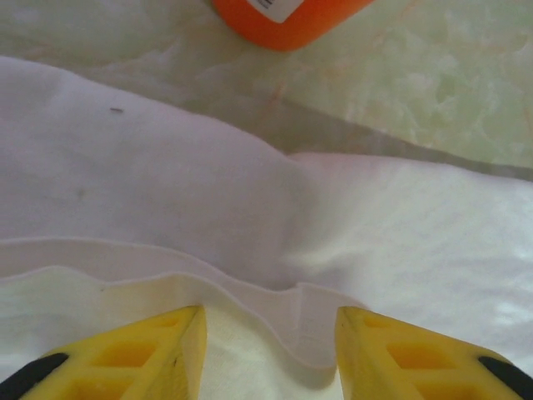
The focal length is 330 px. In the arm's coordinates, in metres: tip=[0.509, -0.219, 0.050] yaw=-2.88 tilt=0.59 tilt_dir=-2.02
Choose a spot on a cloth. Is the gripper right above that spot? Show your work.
Cloth: pixel (286, 239)
Going straight down, the gripper lands at: (239, 273)
Error right in the image: about 0.020 m
Error up in the image: about 0.012 m
Image right, in the arm's axes = (cos(yaw), sin(yaw)) = (cos(-2.88), sin(-2.88)) = (-0.966, -0.259)
Image up, in the arm's axes = (-sin(yaw), cos(yaw)) = (0.259, -0.966)
Move = error right * image right + error up * image up = 0.020 * (-0.966, -0.259) + 0.012 * (0.259, -0.966) = (-0.016, -0.017) m
New position = tip + move = (0.509, -0.219) + (-0.016, -0.017) = (0.493, -0.236) m
Length of the move = sqrt((-0.016)^2 + (-0.017)^2) = 0.023 m
Lined up (within 0.02 m)? 0.023 >= 0.02, so no
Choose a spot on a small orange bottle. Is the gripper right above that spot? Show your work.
Small orange bottle: pixel (281, 25)
Going straight down, the gripper lands at: (239, 273)
Error right in the image: about 0.005 m
Error up in the image: about 0.081 m
Image right, in the arm's axes = (cos(yaw), sin(yaw)) = (cos(-2.88), sin(-2.88)) = (-0.966, -0.259)
Image up, in the arm's axes = (-sin(yaw), cos(yaw)) = (0.259, -0.966)
Move = error right * image right + error up * image up = 0.005 * (-0.966, -0.259) + 0.081 * (0.259, -0.966) = (0.016, -0.080) m
New position = tip + move = (0.509, -0.219) + (0.016, -0.080) = (0.525, -0.299) m
Length of the move = sqrt(0.016^2 + (-0.080)^2) = 0.082 m
Lined up (within 0.02 m)? 0.082 >= 0.02, so no
